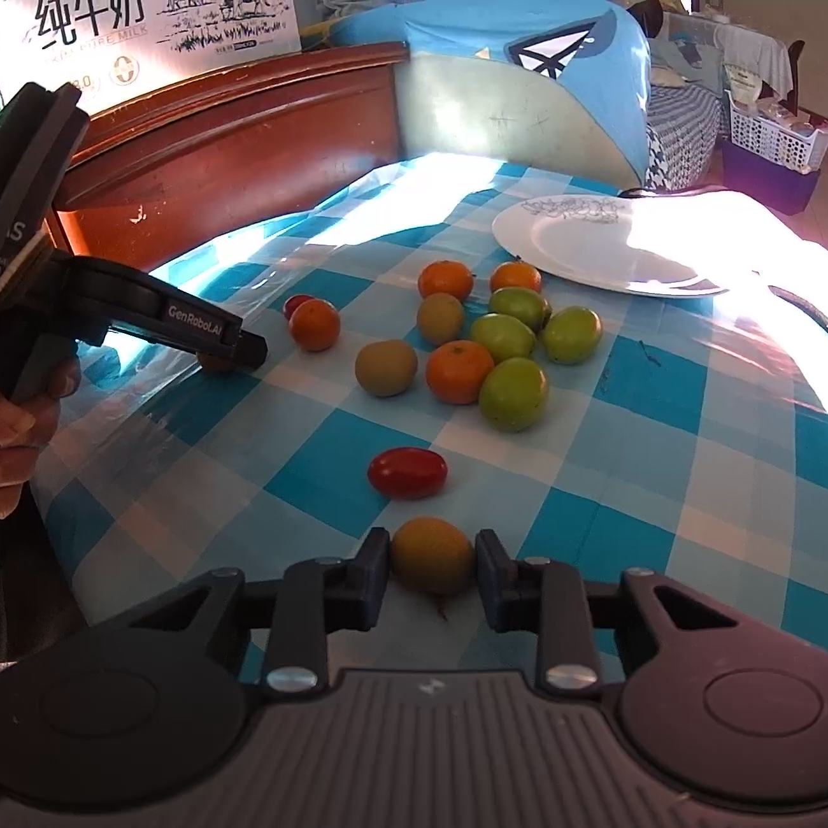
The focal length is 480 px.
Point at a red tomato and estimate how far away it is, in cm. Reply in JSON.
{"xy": [407, 472], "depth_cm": 18.4}
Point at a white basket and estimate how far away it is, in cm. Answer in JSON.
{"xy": [769, 137], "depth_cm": 112.0}
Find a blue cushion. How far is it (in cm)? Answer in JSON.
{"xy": [615, 90], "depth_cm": 38.2}
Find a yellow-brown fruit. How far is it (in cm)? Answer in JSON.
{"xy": [432, 553], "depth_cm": 13.2}
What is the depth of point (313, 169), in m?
0.452
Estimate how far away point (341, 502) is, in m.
0.193
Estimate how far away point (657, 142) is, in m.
0.472
